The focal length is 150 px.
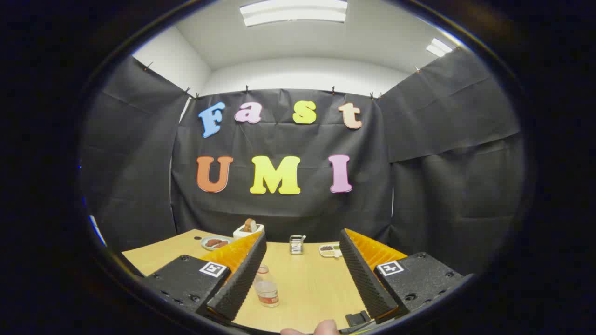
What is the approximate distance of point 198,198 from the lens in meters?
0.981

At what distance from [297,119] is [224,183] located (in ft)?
2.603

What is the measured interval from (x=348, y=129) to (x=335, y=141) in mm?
177

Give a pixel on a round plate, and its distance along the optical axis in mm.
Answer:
[215, 243], 703 mm

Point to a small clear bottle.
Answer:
(267, 289)

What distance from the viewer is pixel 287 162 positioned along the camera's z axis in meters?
1.051

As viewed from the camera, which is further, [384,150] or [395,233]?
[384,150]

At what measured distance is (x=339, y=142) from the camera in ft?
3.587

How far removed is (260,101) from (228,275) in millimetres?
1410

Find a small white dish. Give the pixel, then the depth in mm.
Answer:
(329, 251), 696 mm

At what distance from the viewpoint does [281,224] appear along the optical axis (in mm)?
949

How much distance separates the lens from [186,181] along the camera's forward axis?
1003 mm

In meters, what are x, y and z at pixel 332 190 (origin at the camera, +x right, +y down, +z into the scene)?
(0.198, 0.136, 1.002)

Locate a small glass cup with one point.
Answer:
(296, 244)

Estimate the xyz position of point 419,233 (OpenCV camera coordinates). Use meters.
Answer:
(0.743, 0.439, 0.682)

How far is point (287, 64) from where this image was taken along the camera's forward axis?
4.616 feet

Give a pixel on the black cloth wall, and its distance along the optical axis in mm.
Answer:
[279,209], 971 mm

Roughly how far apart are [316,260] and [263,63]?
2363mm

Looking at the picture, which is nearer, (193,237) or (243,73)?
(193,237)

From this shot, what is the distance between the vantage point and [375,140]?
1097 mm

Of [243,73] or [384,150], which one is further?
[243,73]

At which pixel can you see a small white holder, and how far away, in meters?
(248,229), 0.678 meters

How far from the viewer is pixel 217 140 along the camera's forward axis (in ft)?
3.587
